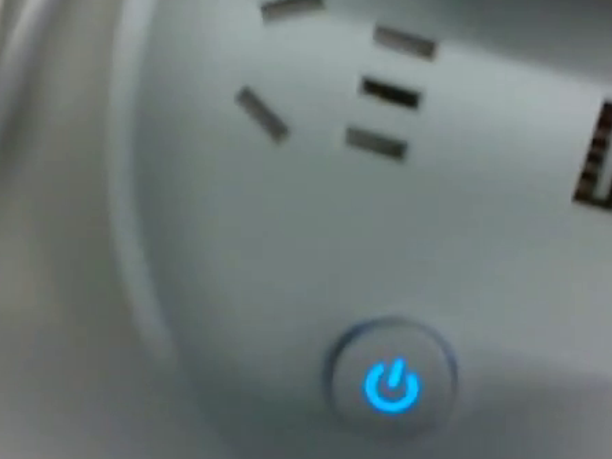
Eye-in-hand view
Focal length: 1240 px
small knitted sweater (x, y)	Not visible
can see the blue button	True
